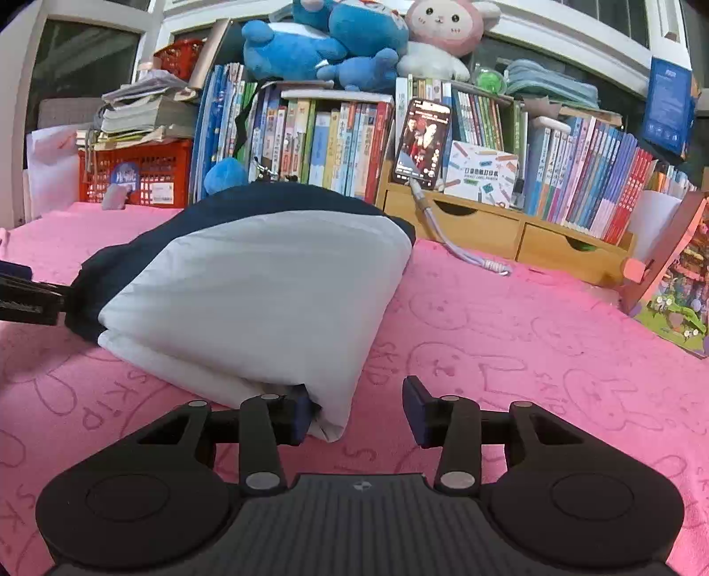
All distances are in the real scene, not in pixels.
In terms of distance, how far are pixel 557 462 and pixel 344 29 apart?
25.06 inches

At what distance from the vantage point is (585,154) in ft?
1.485

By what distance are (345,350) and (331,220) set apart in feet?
0.513

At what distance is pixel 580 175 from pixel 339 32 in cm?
49.7

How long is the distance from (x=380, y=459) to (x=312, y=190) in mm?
277

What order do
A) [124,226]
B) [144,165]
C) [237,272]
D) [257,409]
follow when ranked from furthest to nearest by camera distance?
[144,165], [124,226], [237,272], [257,409]

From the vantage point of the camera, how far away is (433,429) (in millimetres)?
89

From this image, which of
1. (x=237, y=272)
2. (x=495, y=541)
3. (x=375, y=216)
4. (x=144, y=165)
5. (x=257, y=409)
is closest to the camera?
(x=495, y=541)

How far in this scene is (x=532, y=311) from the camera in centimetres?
34.8

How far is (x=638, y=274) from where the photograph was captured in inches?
15.13

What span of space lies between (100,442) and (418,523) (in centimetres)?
15.7

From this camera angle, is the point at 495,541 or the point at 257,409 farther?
the point at 257,409

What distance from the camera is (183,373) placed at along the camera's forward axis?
0.159m

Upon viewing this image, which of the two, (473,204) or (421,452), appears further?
(473,204)

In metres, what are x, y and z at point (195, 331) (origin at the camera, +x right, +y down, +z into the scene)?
(-0.089, 0.015, 0.161)

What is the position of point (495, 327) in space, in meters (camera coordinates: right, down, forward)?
(0.125, 0.022, 0.297)

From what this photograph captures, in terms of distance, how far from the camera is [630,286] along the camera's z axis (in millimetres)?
407

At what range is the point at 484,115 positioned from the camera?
49.9cm

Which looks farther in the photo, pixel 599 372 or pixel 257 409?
pixel 599 372

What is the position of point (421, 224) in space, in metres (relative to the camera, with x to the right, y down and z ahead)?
(0.094, -0.126, 0.517)

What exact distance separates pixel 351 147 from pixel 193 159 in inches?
11.50

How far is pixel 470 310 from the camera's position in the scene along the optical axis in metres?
0.325

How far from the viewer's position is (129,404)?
0.467 feet
